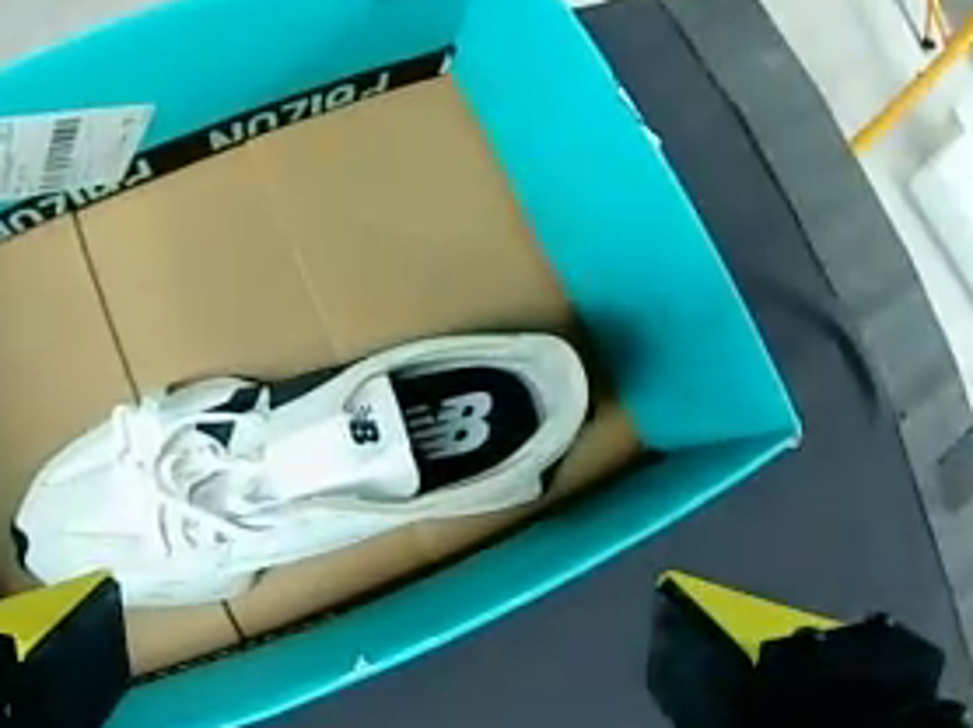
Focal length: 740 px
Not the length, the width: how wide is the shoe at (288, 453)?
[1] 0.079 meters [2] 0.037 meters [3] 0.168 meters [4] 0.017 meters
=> [1]
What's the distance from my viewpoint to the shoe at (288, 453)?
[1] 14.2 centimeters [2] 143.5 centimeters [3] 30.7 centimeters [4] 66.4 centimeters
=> [3]
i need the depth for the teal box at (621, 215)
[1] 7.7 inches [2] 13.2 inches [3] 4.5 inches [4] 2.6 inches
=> [2]
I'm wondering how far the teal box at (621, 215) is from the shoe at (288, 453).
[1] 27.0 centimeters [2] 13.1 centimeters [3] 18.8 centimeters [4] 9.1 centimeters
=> [3]
